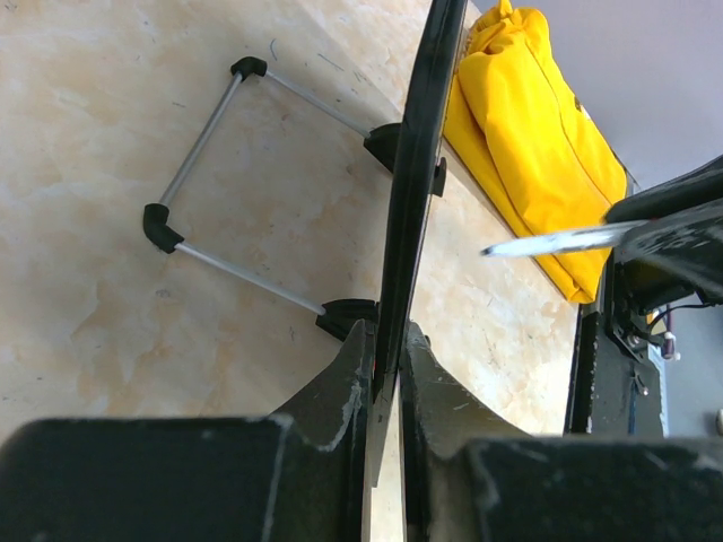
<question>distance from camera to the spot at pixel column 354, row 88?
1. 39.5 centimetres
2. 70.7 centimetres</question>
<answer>1</answer>
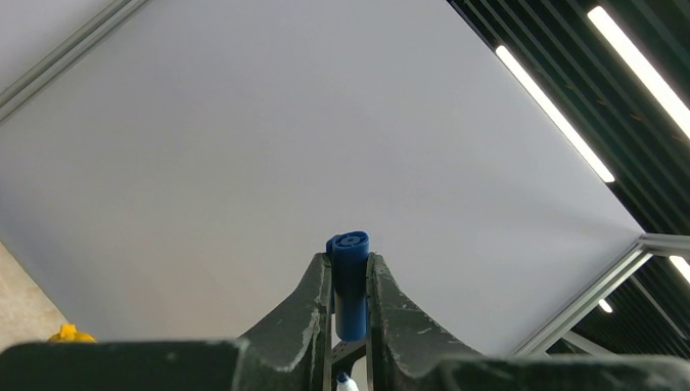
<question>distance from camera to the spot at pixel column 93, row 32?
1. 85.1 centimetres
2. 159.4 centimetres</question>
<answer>1</answer>
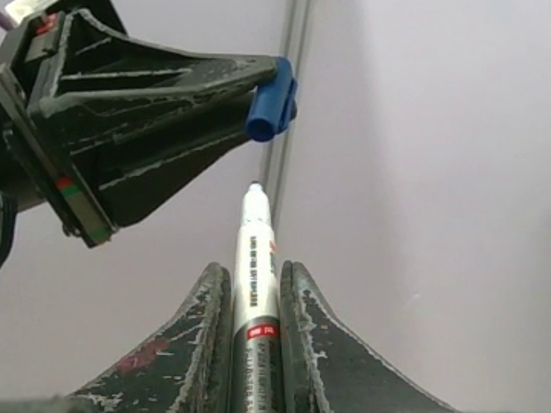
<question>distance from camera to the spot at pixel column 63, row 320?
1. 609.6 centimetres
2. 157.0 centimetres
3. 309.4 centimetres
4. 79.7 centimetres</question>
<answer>4</answer>
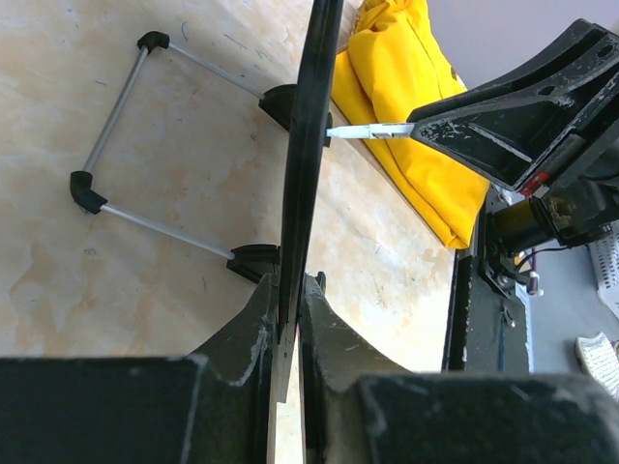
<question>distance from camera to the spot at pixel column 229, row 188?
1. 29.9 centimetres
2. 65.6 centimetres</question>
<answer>1</answer>
